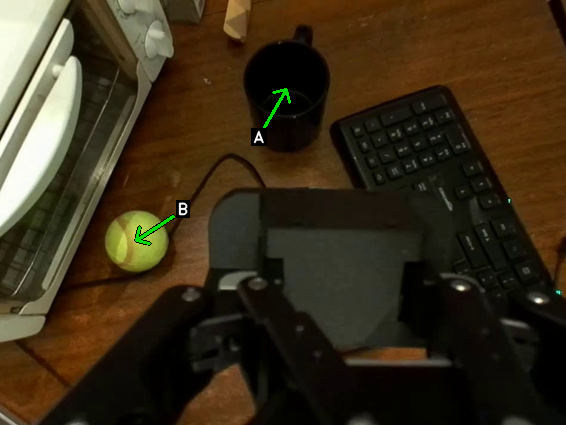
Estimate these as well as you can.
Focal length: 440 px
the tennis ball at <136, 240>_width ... 6.3 centimetres.
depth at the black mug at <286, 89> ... 50.0 centimetres.
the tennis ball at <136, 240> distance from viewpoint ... 43.3 centimetres.
